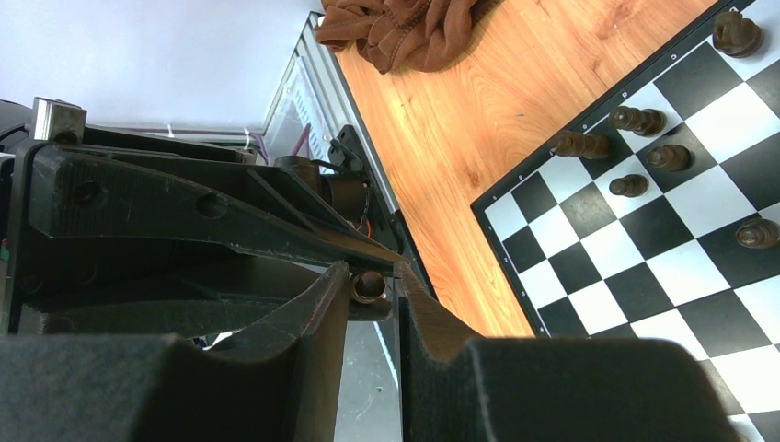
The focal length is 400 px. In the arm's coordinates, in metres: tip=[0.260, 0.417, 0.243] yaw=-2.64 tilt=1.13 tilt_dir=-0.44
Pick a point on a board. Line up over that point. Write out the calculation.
Board: pixel (626, 267)
Spot straight below the gripper: (605, 238)
Error right in the image ≈ 0.014 m
Error up in the image ≈ -0.019 m
Image right, in the arm's axes = (cos(yaw), sin(yaw)) = (cos(-2.64), sin(-2.64)) = (-0.877, -0.481)
Image up, in the arm's axes = (-sin(yaw), cos(yaw)) = (0.481, -0.877)
Move = error right × image right + error up × image up = 0.014 × (-0.877, -0.481) + (-0.019) × (0.481, -0.877) = (-0.021, 0.010) m
New position = tip + move = (0.260, 0.417) + (-0.021, 0.010) = (0.239, 0.427) m
Distance to move = √((-0.021)² + 0.010²) = 0.023 m
Lined up to begin with (within 0.02 m)? 0.023 ≥ 0.02, so no
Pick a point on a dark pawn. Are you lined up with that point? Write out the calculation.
Dark pawn: pixel (759, 230)
Spot straight below the gripper: (605, 238)
Error right in the image ≈ 0.082 m
Error up in the image ≈ 0.011 m
Image right, in the arm's axes = (cos(yaw), sin(yaw)) = (cos(-2.64), sin(-2.64)) = (-0.877, -0.481)
Image up, in the arm's axes = (-sin(yaw), cos(yaw)) = (0.481, -0.877)
Move = error right × image right + error up × image up = 0.082 × (-0.877, -0.481) + 0.011 × (0.481, -0.877) = (-0.067, -0.049) m
New position = tip + move = (0.260, 0.417) + (-0.067, -0.049) = (0.193, 0.368) m
Distance to move = √((-0.067)² + (-0.049)²) = 0.083 m
Lined up (within 0.02 m)? 0.083 ≥ 0.02, so no
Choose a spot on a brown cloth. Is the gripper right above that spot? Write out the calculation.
Brown cloth: pixel (413, 31)
Spot straight below the gripper: (605, 238)
Error right in the image ≈ -0.173 m
Error up in the image ≈ 0.190 m
Image right, in the arm's axes = (cos(yaw), sin(yaw)) = (cos(-2.64), sin(-2.64)) = (-0.877, -0.481)
Image up, in the arm's axes = (-sin(yaw), cos(yaw)) = (0.481, -0.877)
Move = error right × image right + error up × image up = -0.173 × (-0.877, -0.481) + 0.190 × (0.481, -0.877) = (0.243, -0.083) m
New position = tip + move = (0.260, 0.417) + (0.243, -0.083) = (0.503, 0.334) m
Distance to move = √(0.243² + (-0.083)²) = 0.257 m
Lined up (within 0.02 m)? 0.257 ≥ 0.02, so no
